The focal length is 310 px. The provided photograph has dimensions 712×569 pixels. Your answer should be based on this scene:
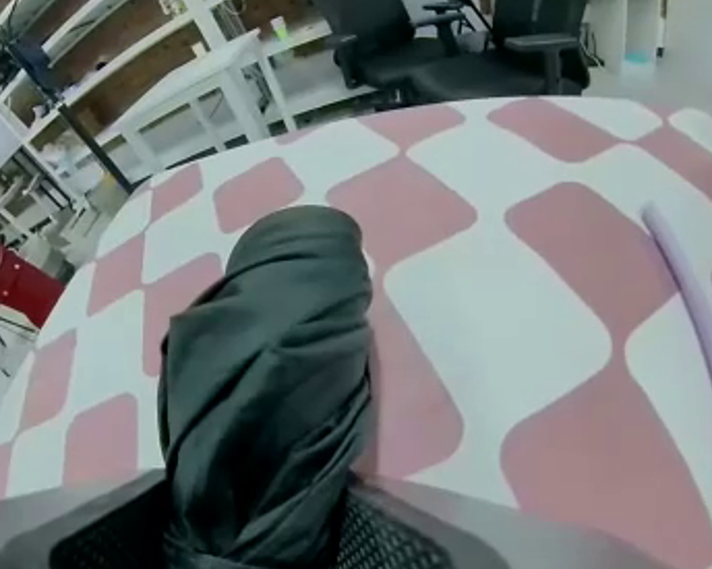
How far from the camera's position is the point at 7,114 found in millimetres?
1493

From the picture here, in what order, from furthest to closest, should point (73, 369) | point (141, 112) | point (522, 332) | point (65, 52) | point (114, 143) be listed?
point (114, 143) > point (65, 52) > point (141, 112) > point (73, 369) > point (522, 332)

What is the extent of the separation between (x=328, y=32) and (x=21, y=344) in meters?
3.098

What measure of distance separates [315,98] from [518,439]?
2.437m

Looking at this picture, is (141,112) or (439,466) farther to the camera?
(141,112)

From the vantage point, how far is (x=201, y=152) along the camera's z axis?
2229mm

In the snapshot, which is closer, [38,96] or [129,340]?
[129,340]

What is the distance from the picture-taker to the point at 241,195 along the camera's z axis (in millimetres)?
231

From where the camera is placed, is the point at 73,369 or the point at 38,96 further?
the point at 38,96

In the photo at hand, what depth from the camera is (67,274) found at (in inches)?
73.39

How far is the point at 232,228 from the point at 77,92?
274.2 cm

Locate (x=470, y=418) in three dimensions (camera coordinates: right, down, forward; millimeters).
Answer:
(41, 45, 105)

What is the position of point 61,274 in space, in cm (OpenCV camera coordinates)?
(-231.6, -15.1, 179.6)

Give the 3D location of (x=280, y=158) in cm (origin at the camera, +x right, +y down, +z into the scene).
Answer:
(-5.9, -10.7, 25.2)

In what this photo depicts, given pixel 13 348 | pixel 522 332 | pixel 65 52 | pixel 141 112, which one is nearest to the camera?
pixel 522 332

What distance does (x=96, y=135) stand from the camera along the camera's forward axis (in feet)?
7.077

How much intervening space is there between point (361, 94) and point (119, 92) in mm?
2147

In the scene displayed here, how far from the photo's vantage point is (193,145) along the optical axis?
2.271 meters

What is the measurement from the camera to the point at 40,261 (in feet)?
5.277

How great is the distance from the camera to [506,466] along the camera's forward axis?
9.5 cm

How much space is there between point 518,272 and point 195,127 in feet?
9.856

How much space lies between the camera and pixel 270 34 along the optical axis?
2.009 metres

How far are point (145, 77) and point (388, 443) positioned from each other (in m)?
3.225
